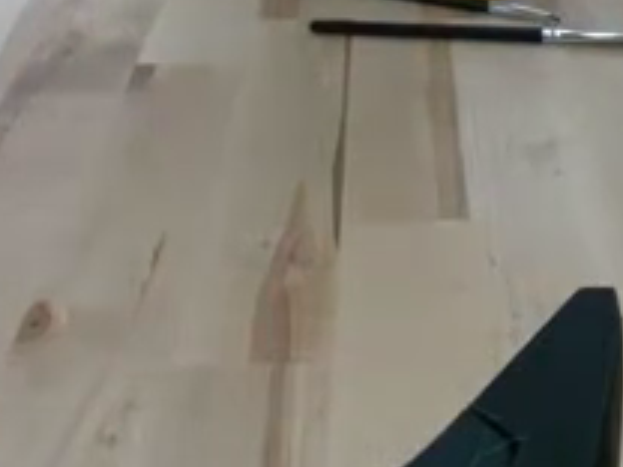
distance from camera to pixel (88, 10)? ~0.455 m
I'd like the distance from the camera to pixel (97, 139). ~0.370 m
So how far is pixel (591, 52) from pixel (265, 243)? ~0.174 m
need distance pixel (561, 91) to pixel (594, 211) ~0.079 m
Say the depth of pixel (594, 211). ~0.315 m
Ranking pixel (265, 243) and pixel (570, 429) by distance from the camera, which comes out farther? Pixel (265, 243)
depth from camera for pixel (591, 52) ~0.399 m
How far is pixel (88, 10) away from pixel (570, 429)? ~0.417 m
